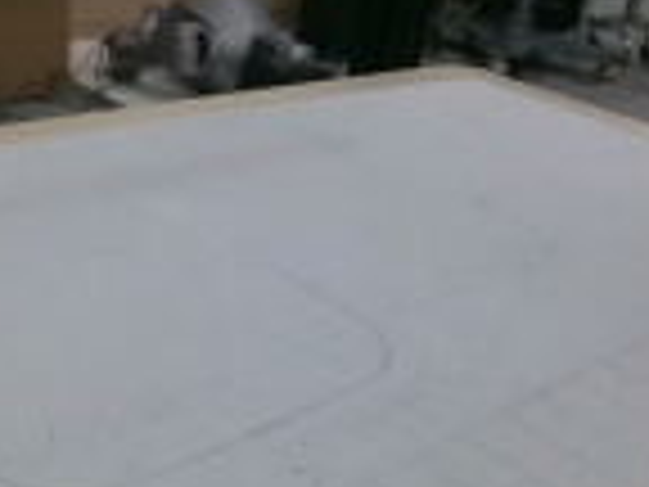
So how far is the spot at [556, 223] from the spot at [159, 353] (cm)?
About 22.2cm, straight-line.

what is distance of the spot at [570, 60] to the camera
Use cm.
Estimated at 373.5cm.

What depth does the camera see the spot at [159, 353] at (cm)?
About 29.1cm.

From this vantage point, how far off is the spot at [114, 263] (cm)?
That's 34.4cm.

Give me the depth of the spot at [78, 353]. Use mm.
Maybe 284mm.

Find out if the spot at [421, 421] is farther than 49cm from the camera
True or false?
False.

